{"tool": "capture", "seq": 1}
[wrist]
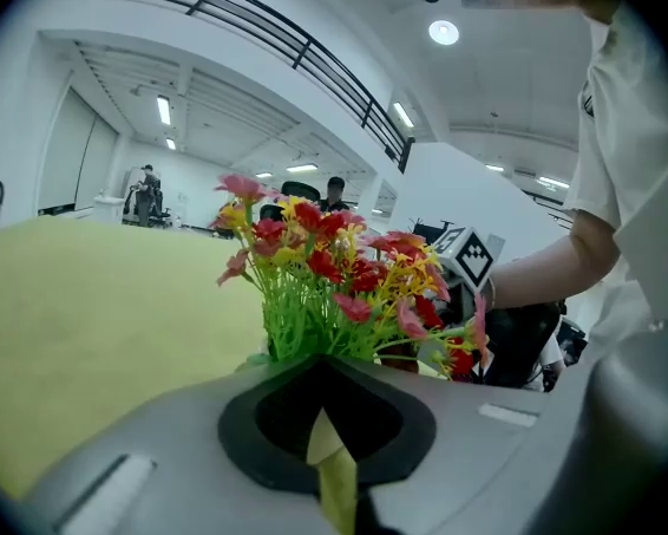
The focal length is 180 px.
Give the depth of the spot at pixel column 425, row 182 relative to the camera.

In camera coordinates, the spot at pixel column 425, row 182 has a depth of 3.50 meters.

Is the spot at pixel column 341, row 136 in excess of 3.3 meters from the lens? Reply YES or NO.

NO.

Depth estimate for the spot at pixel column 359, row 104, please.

The depth at the spot at pixel column 359, row 104 is 2.56 meters.

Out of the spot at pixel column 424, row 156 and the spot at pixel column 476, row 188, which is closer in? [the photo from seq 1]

From the camera's viewpoint, the closer of the spot at pixel column 424, row 156 and the spot at pixel column 476, row 188 is the spot at pixel column 476, row 188.

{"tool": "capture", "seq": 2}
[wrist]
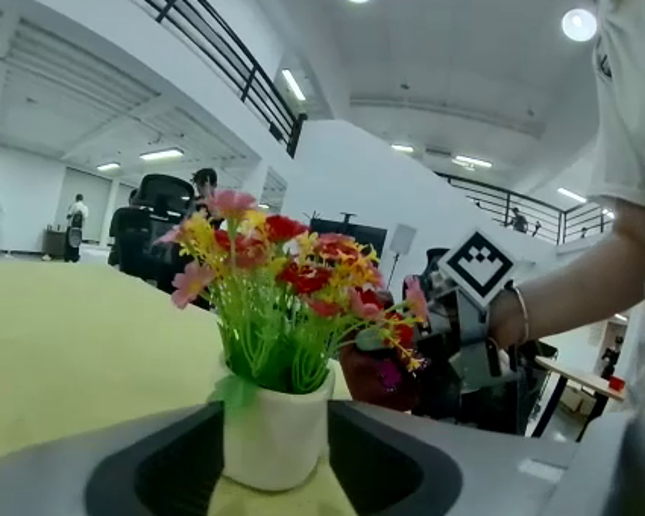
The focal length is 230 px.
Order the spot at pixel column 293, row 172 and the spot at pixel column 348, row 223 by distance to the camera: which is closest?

Between the spot at pixel column 293, row 172 and the spot at pixel column 348, row 223, the one that comes first in depth is the spot at pixel column 348, row 223.

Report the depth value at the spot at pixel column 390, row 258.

From the lens, the spot at pixel column 390, row 258 is about 3.51 meters away.

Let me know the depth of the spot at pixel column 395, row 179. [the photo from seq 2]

The spot at pixel column 395, row 179 lies at roughly 3.85 meters from the camera.

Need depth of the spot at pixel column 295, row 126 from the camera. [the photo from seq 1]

The range from the camera to the spot at pixel column 295, row 126 is 2.65 meters.

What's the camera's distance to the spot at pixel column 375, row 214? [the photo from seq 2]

The distance from the camera to the spot at pixel column 375, row 214 is 3.78 meters.

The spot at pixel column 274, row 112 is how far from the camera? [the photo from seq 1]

The spot at pixel column 274, row 112 has a depth from the camera of 2.32 meters.

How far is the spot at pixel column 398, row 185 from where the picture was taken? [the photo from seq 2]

The spot at pixel column 398, row 185 lies at roughly 3.82 meters from the camera.

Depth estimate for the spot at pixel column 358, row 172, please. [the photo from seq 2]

From where the picture was taken, the spot at pixel column 358, row 172 is about 3.99 meters away.

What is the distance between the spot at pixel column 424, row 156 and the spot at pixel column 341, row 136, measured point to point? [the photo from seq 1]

The real-world distance between the spot at pixel column 424, row 156 and the spot at pixel column 341, row 136 is approximately 2.36 meters.

